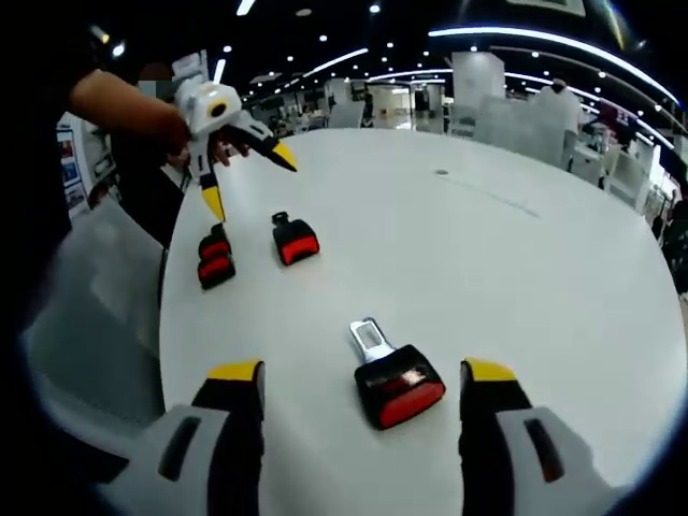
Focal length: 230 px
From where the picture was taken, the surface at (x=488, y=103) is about 72.1 centimetres away.
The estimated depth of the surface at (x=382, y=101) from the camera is 491.8 centimetres.
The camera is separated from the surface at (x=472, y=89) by 310.8 centimetres.
